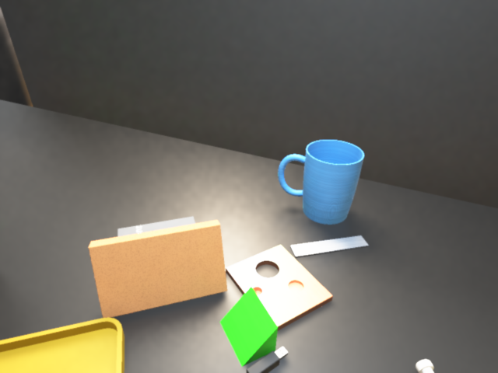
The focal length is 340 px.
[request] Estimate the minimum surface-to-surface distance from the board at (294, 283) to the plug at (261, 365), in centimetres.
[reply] 2.3 cm.
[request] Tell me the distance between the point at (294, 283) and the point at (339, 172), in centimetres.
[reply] 16.9 cm.
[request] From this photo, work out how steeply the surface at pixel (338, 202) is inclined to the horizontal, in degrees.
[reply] 86°.
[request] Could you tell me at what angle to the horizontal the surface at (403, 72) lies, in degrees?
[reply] 90°.
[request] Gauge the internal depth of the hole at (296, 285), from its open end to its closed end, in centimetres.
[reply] 0.5 cm.
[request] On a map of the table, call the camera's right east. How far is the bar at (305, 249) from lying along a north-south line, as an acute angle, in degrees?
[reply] 77°.
